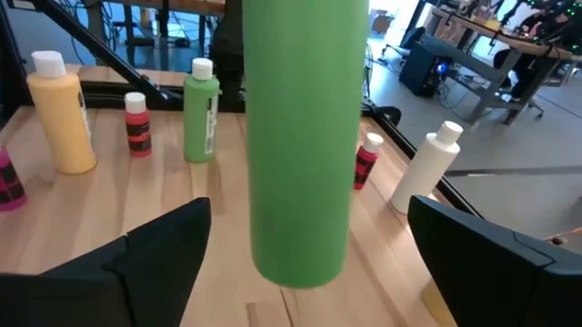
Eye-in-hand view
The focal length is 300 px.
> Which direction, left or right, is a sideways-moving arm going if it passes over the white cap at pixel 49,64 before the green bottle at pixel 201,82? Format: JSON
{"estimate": "right"}
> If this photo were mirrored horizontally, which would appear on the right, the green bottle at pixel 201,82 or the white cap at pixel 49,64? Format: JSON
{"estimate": "the white cap"}
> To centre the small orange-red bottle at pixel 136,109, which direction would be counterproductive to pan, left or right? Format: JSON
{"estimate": "right"}
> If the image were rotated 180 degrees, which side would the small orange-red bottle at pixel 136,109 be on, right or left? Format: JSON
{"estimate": "right"}
